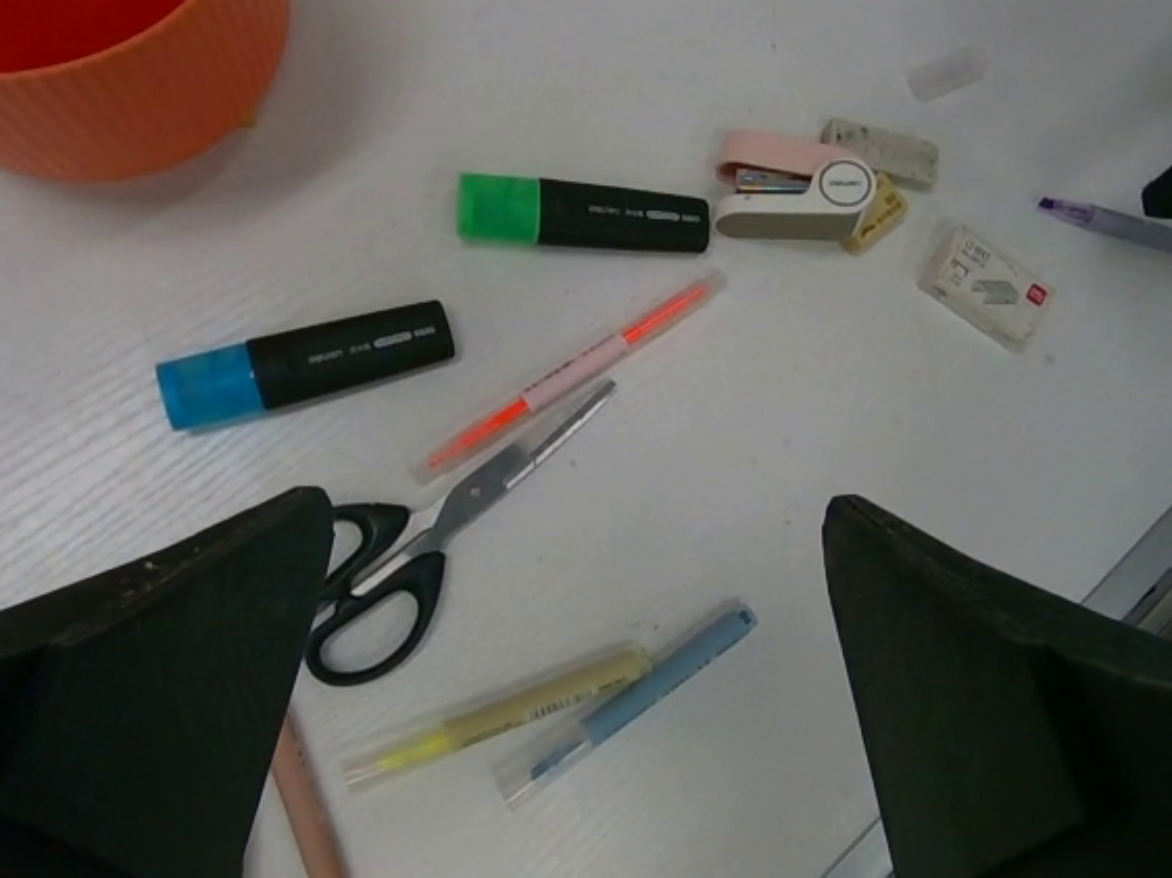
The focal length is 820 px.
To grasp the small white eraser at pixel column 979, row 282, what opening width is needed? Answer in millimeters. 33 mm
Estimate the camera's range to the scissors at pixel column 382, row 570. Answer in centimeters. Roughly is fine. 30 cm
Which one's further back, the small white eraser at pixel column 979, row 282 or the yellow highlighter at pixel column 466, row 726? the small white eraser
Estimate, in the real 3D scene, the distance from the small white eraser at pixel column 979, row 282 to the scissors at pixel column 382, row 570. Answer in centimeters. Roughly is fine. 28 cm
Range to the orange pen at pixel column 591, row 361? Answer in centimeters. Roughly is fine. 33 cm
